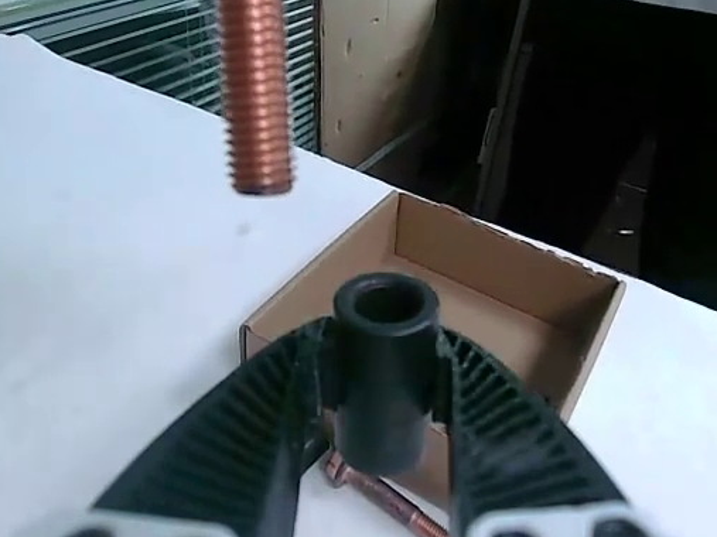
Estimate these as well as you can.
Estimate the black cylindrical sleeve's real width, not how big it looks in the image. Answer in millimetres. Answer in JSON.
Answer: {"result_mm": 20}
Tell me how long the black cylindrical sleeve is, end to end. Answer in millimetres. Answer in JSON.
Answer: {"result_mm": 44}
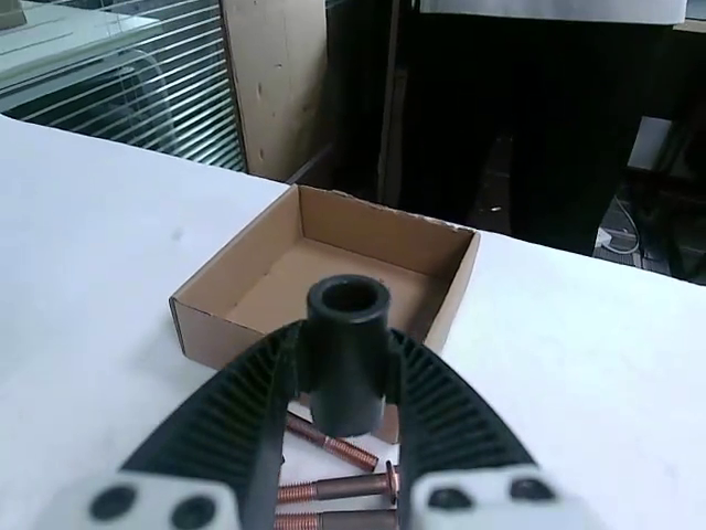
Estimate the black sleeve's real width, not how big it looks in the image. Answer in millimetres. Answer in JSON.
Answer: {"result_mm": 25}
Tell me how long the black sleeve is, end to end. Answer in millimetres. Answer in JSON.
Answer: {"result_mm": 45}
